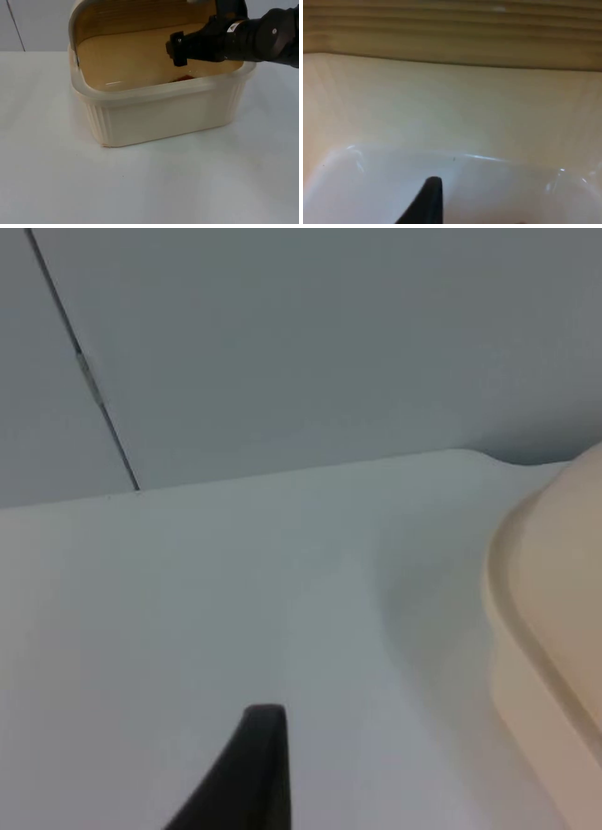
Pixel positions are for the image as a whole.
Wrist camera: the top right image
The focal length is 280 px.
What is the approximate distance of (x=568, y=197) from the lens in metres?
0.308

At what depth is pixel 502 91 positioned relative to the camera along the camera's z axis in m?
0.270

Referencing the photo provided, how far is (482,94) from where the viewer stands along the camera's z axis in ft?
0.906

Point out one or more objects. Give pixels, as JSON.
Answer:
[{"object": "ribbed lid", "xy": [452, 28]}]

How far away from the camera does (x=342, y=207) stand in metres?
0.307

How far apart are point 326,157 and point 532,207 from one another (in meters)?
0.246

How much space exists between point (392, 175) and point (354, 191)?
0.142 ft

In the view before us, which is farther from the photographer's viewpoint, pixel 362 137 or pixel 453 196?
pixel 362 137

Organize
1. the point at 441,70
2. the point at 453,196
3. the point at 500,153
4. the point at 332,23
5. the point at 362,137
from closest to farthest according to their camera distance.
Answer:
the point at 332,23 < the point at 441,70 < the point at 453,196 < the point at 500,153 < the point at 362,137

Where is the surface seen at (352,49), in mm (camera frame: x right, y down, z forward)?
(-88, -62, 254)

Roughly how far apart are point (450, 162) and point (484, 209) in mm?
73

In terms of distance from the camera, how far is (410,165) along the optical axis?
342 mm

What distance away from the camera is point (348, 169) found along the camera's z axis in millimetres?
340

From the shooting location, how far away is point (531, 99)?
0.272 m

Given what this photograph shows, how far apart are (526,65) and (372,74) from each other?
14.4 centimetres

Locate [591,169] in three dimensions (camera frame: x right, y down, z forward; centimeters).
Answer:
(16.0, 5.7, 32.9)

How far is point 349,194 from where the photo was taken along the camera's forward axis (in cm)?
31.8

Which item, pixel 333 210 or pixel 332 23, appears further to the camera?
pixel 333 210
